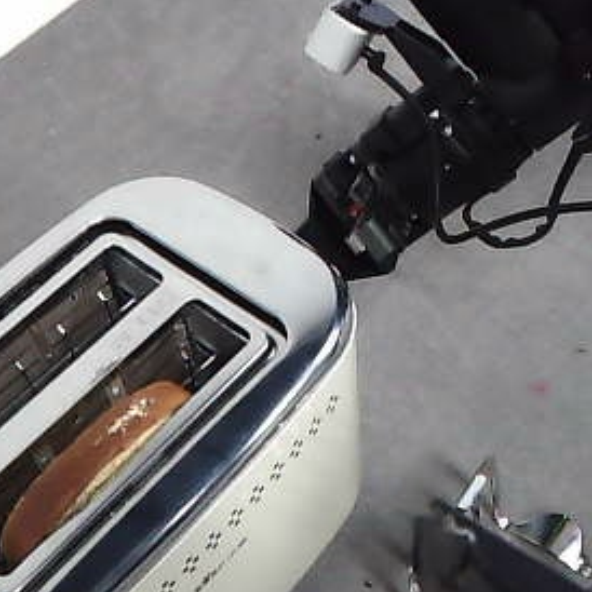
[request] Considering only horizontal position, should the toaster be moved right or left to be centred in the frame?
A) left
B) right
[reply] B) right
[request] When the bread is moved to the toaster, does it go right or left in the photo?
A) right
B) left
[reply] A) right
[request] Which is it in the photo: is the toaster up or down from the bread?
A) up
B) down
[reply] A) up
